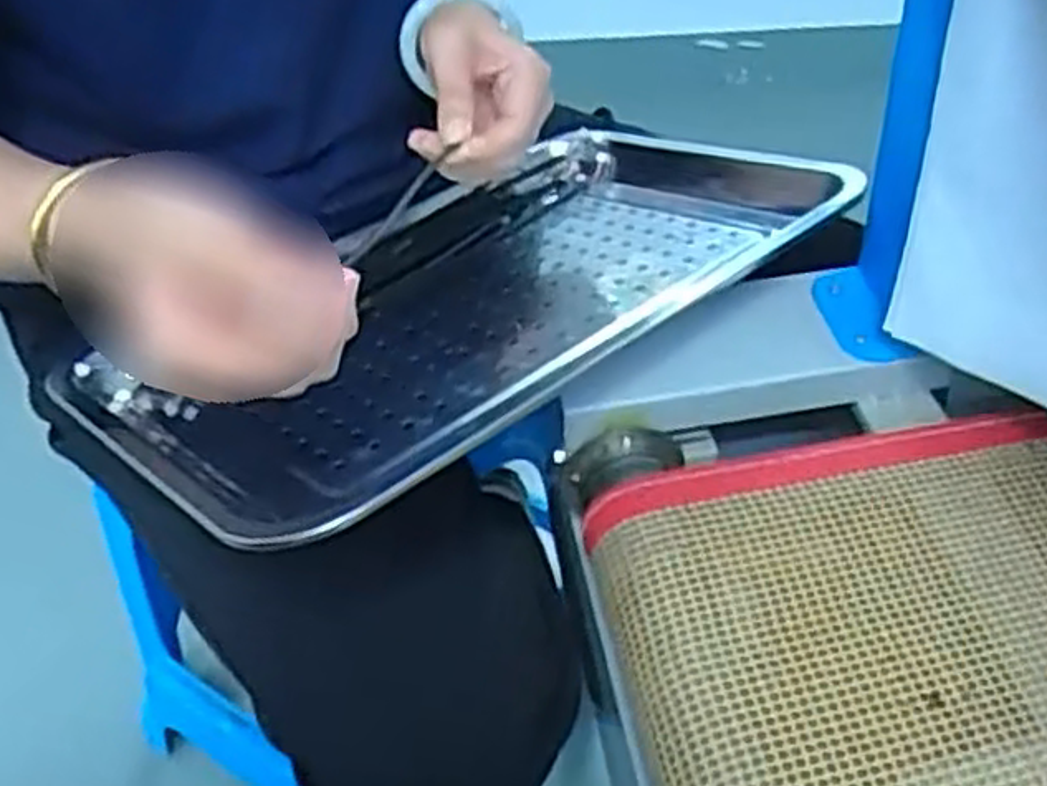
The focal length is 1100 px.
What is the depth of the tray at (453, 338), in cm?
62.5
